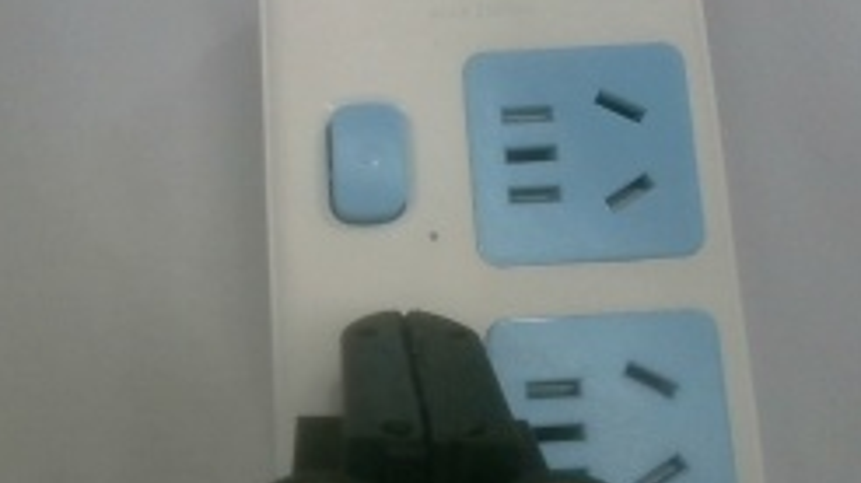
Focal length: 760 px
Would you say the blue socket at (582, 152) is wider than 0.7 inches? yes
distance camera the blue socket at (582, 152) approximately 0.116 meters
